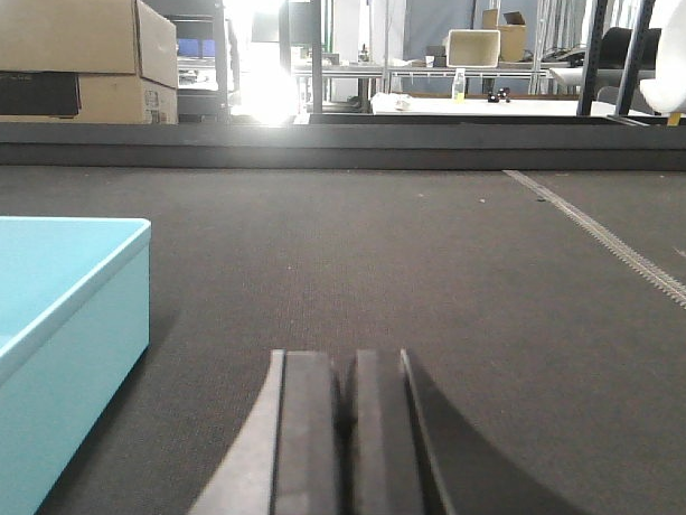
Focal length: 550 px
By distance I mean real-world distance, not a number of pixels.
measured distance the spot at pixel (677, 333) to the spot at pixel (375, 342): 252 millimetres
depth reading for the spot at pixel (506, 393): 388 millimetres
distance camera to the spot at pixel (229, 155): 994 millimetres
viewer distance to the spot at pixel (297, 422): 91 millimetres
